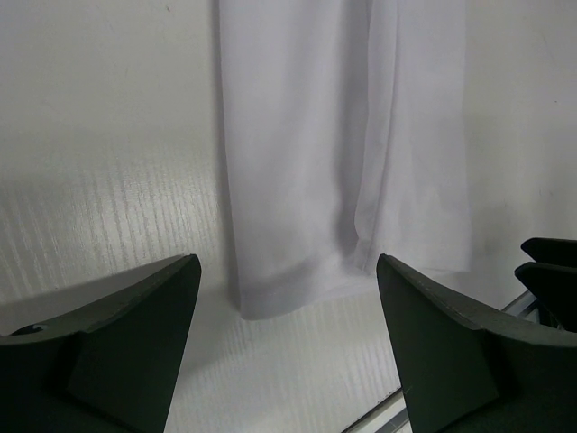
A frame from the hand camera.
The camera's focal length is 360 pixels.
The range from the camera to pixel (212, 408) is 15.4 cm.
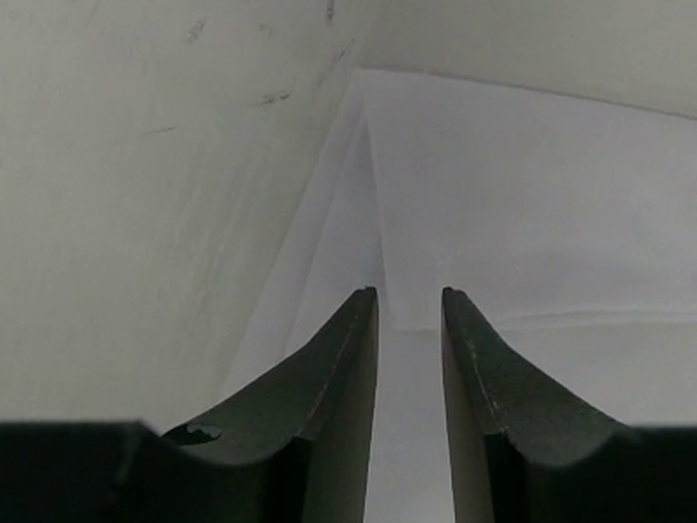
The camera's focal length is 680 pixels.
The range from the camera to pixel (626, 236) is 17.1 cm.
